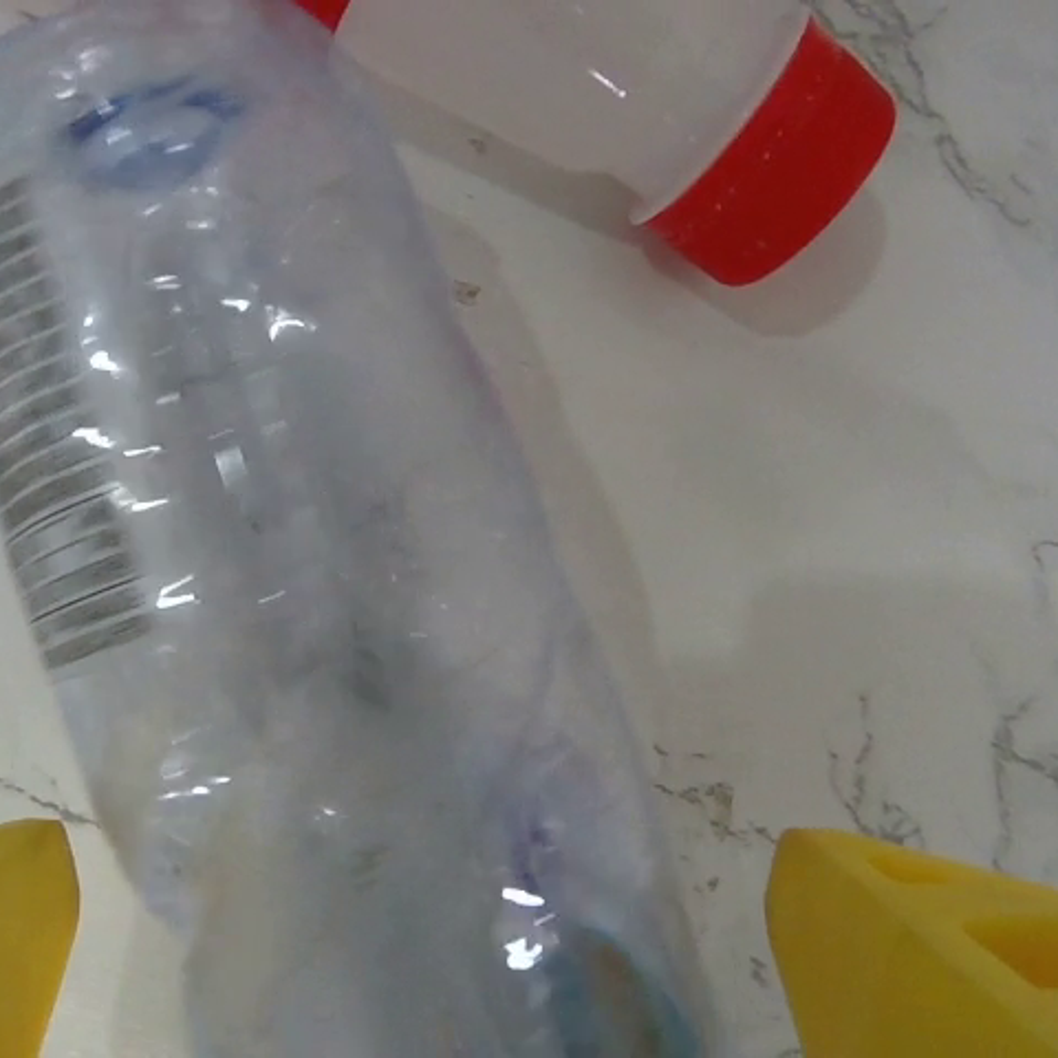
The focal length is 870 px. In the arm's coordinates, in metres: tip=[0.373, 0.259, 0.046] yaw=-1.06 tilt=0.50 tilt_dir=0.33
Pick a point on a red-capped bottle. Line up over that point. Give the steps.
Red-capped bottle: at (640, 78)
Where the gripper would land: (403, 799)
Gap right in the image ≈ 0.026 m
Gap up in the image ≈ 0.089 m
Image right, in the arm's axes = (cos(yaw), sin(yaw)) = (cos(-1.06), sin(-1.06)) = (0.489, -0.872)
Image up, in the arm's axes = (-sin(yaw), cos(yaw)) = (0.872, 0.489)
Move = gap right · image right + gap up · image up = 0.026 · (0.489, -0.872) + 0.089 · (0.872, 0.489) = (0.090, 0.021) m
Target = tip + move = (0.373, 0.259) + (0.090, 0.021) = (0.463, 0.280) m
Length of the move = √(0.090² + 0.021²) = 0.092 m
Lined up before the move (within 0.02 m)? 0.092 ≥ 0.02, so no
